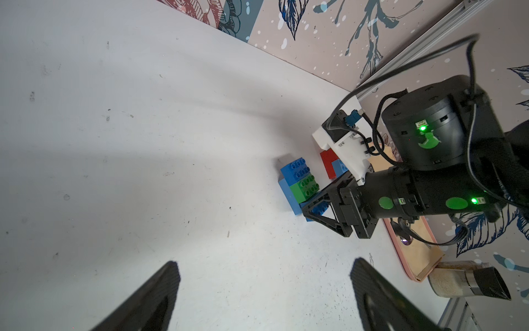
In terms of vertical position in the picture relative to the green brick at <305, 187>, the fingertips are further down.
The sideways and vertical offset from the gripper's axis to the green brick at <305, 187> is 2.9 in right and 3.6 in down.
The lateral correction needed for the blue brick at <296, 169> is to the right.
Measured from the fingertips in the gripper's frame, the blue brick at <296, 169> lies 2.3 in right, 2.7 in down and 8.7 in forward.
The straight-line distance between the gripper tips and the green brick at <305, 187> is 9.2 in.
